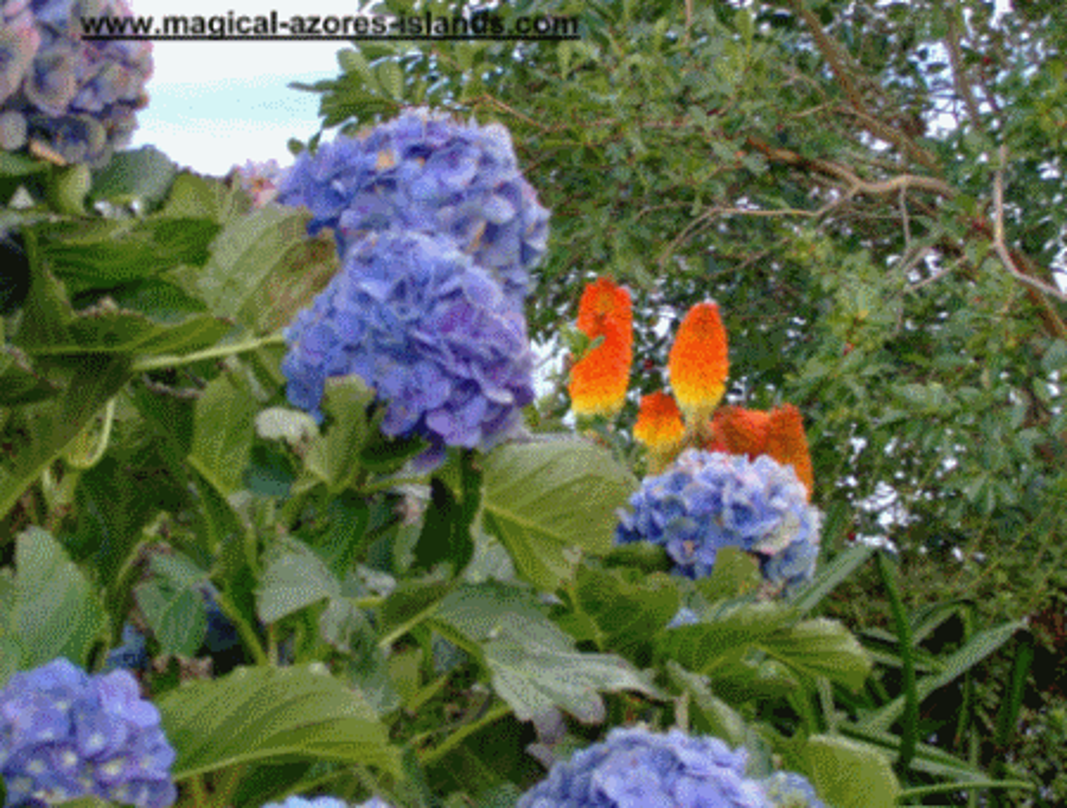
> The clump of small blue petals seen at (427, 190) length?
0.18 m.
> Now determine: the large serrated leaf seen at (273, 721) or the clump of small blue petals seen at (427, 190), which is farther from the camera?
The clump of small blue petals.
